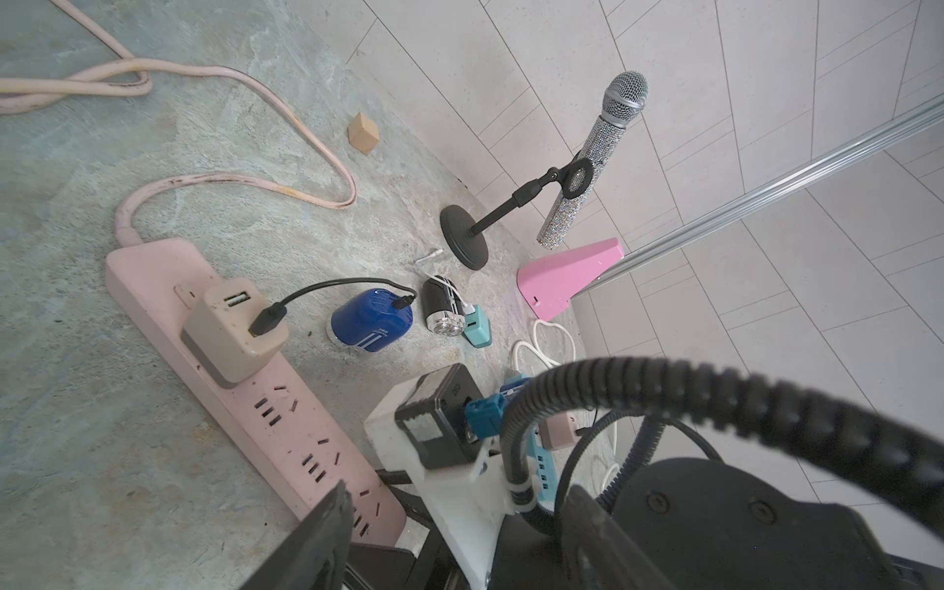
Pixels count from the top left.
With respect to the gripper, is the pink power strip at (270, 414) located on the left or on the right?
That's left.

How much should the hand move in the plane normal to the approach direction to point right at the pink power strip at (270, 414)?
It's 0.122 metres to the left and 0.066 metres down.

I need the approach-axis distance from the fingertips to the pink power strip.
Around 0.101 metres to go.

